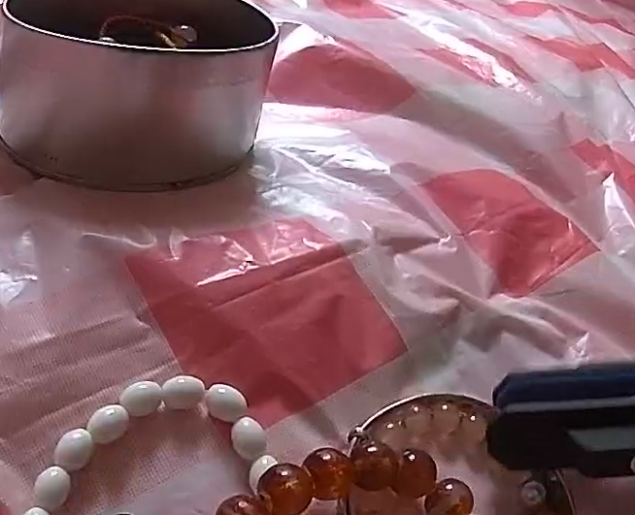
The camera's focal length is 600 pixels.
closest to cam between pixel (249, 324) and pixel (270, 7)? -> Pixel (249, 324)
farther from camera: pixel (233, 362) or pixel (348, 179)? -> Pixel (348, 179)
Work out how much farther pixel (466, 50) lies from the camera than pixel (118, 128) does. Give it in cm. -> 17 cm
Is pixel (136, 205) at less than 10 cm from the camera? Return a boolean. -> False
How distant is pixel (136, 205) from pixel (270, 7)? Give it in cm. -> 20 cm
